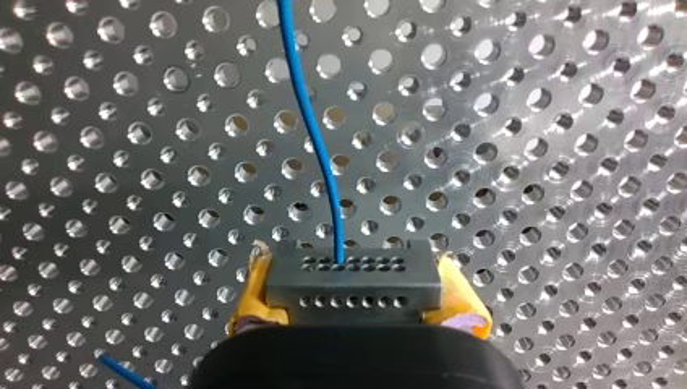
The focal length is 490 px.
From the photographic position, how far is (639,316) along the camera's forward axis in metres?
0.23

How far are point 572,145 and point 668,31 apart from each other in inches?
2.04

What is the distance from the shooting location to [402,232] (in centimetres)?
21.7

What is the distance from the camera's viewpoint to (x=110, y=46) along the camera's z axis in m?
0.19

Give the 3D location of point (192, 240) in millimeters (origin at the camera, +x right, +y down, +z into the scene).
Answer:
(-70, 15, 222)

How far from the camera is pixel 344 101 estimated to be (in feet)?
0.63

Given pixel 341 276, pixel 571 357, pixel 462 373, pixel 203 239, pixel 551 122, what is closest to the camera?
pixel 462 373

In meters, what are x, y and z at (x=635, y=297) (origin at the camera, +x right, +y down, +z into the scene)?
(0.136, 0.042, 0.229)

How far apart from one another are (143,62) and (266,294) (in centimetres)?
12.1

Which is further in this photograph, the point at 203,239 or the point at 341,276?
the point at 203,239

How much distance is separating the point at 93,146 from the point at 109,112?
16 millimetres

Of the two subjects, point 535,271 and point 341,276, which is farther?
point 535,271

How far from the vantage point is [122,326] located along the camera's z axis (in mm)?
240

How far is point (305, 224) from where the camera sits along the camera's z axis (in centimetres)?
21.6

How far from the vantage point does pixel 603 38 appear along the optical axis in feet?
0.60

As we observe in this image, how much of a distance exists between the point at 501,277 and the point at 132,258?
6.75 inches

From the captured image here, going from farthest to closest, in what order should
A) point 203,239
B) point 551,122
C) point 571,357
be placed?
point 571,357 > point 203,239 > point 551,122

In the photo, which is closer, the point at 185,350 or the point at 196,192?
the point at 196,192

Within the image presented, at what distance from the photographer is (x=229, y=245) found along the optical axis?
8.68 inches

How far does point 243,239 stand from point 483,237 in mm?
108

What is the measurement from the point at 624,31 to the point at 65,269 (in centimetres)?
25.6

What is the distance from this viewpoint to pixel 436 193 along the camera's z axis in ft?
0.70

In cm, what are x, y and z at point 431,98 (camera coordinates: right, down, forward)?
(3.4, -4.3, 19.3)
